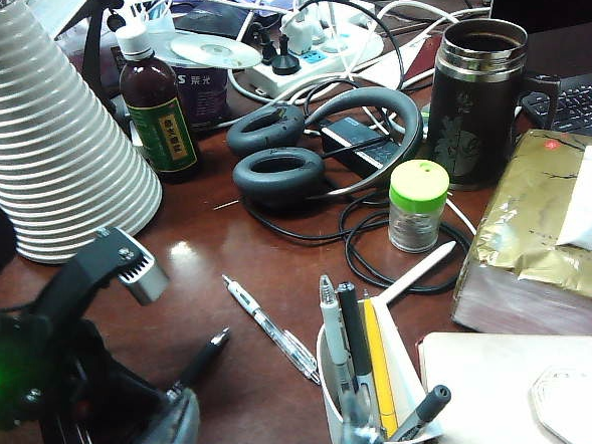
For point <211, 353> versus point <561, 252>, closer to the camera is point <561, 252>.
Along the camera's viewing axis, point <265, 31> is 70.2 cm out.
The camera is separated from point <199, 206> by 53.2 cm.
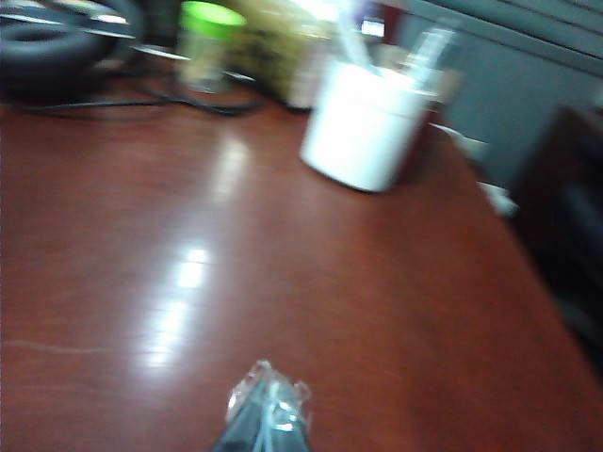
For point <199, 375> versus point <518, 186>, closer to the camera is point <199, 375>.
Along the camera's viewing axis, point <407, 160> is 41.4 cm out.
The camera is separated from point <51, 380> by 19.1 cm.
